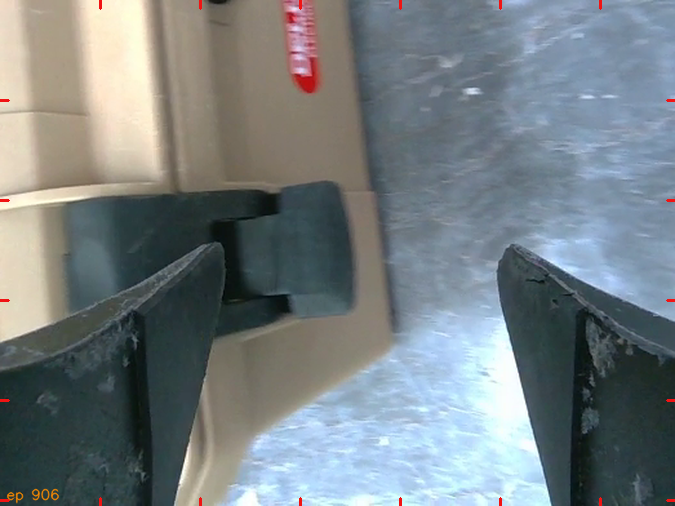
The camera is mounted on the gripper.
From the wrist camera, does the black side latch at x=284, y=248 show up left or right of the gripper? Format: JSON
{"answer": "left"}

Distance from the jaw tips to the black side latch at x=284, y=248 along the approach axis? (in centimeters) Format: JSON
{"answer_cm": 2.0}

